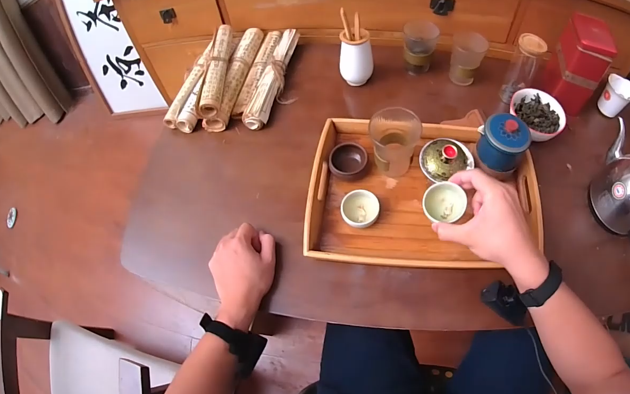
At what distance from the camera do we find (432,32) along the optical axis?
554mm

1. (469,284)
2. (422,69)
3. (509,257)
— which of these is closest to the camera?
(509,257)

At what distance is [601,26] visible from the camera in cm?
38.4

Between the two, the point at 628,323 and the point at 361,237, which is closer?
the point at 361,237

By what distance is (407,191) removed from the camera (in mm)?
510

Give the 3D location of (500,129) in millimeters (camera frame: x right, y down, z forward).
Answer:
(262, -97, 408)

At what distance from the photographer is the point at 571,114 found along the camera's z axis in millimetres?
521

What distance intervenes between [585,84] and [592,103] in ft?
0.408

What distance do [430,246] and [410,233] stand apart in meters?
0.037

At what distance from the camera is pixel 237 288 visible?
44.1 cm

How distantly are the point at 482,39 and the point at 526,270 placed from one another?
466 millimetres

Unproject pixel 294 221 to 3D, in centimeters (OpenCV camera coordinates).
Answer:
(-3.3, 3.8, 51.8)

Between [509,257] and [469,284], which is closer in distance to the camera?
[509,257]

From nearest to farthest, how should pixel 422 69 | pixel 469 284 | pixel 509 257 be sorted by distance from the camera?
1. pixel 509 257
2. pixel 469 284
3. pixel 422 69

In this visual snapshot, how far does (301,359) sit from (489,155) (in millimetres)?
892

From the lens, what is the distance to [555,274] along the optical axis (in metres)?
0.305

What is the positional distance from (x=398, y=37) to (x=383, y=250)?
1.691 feet

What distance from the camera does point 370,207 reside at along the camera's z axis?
1.597 ft

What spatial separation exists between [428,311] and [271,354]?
2.512ft

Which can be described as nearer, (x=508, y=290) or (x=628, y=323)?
(x=508, y=290)

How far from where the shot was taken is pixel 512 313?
33.8 cm

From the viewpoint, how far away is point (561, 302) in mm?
286

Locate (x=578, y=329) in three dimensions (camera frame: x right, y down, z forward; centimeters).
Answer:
(29.2, 16.8, 26.8)
